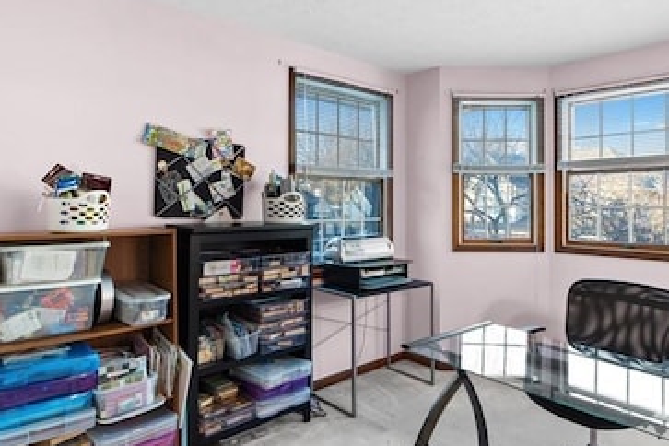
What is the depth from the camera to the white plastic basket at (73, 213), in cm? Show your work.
Edge pixels: (44, 212), (111, 209)
True size parallel to the image plane ≈ 28.0 cm
Size in the image = √((111 − 44)² + (212 − 209)²) = 67 px
Focal length ≈ 480 px
Distance = focal length × true size ÷ size in the image = 480 × 28.0 ÷ 67 = 200.6 cm
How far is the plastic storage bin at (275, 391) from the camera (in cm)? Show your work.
Edge pixels: (243, 390), (310, 386)
True size parallel to the image plane ≈ 38.2 cm
Size in the image = √((310 − 243)² + (390 − 386)²) = 67 px
Distance = focal length × true size ÷ size in the image = 480 × 38.2 ÷ 67 = 273.7 cm
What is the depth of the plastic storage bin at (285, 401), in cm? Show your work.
Edge pixels: (254, 411), (310, 395)
True size parallel to the image plane ≈ 33.5 cm
Size in the image = √((310 − 254)² + (411 − 395)²) = 58 px
Distance = focal length × true size ÷ size in the image = 480 × 33.5 ÷ 58 = 277.2 cm
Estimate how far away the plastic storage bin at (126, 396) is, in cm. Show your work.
Edge pixels: (96, 407), (157, 393)
True size parallel to the image plane ≈ 27.5 cm
Size in the image = √((157 − 96)² + (407 − 393)²) = 63 px
Distance = focal length × true size ÷ size in the image = 480 × 27.5 ÷ 63 = 209.5 cm
